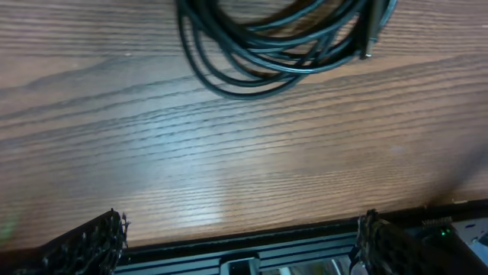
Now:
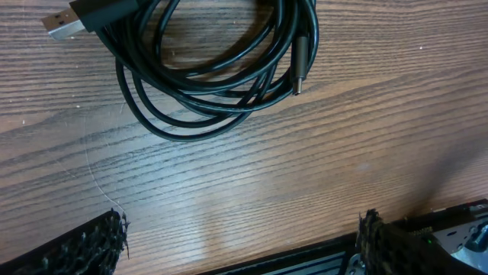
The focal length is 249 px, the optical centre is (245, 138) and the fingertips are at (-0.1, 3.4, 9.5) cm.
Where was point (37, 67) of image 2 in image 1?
[94, 8]
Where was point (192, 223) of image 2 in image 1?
[220, 186]
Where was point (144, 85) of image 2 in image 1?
[203, 39]
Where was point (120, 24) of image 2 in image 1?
out of view
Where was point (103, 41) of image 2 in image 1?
out of view
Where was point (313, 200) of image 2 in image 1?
[339, 177]
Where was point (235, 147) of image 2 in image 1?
[274, 113]
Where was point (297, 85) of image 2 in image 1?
[366, 48]
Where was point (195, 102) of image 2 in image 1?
[255, 59]
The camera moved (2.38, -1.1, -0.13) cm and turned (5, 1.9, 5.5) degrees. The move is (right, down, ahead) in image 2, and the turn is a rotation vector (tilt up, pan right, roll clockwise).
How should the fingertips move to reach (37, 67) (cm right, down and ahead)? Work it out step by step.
Same point in image 1: (94, 8)
Lens distortion: small
With the camera's turn undone = (94, 8) rotated by (-5, -1.9, -5.5) degrees = (78, 47)
Disparity in x = 78 - 37 = 41 px
Pixels from centre = 78 - 245 = -167 px
Depth = (focal length × move right - pixels from centre × move ahead) / disparity = (249 × 2.38 - (-167) × (-0.13)) / 41 = (592.62 - 21.71) / 41 = 570.91 / 41 = 13.9 cm
Right of the camera ≈ -11.8 cm
Down from the camera ≈ -4.0 cm
Offset = (right, down, depth) - fingertips = (-11.8, -4.0, 13.9) - (-0.1, 3.4, 9.5) = (-11.7, -7.4, 4.4) cm
Between the fingers? no
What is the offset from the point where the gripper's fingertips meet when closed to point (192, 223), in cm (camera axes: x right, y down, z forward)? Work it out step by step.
Same point in image 1: (220, 186)
Lens distortion: small
With the camera's turn undone = (220, 186) rotated by (-5, -1.9, -5.5) degrees = (217, 212)
Disparity in x = 217 - 192 = 25 px
Pixels from centre = 217 - 245 = -28 px
Depth = (focal length × move right - pixels from centre × move ahead) / disparity = (249 × 2.38 - (-28) × (-0.13)) / 25 = (592.62 - 3.64) / 25 = 588.98 / 25 = 23.6 cm
Right of the camera = (x - centre x) × depth / focal length = (192 - 245) × 23.6 / 249 = -5.0 cm
Down from the camera = (y - centre y) × depth / focal length = (223 - 138) × 23.6 / 249 = 8.1 cm
Offset = (right, down, depth) - fingertips = (-5.0, 8.1, 23.6) - (-0.1, 3.4, 9.5) = (-4.9, 4.7, 14.1) cm
Between the fingers? no
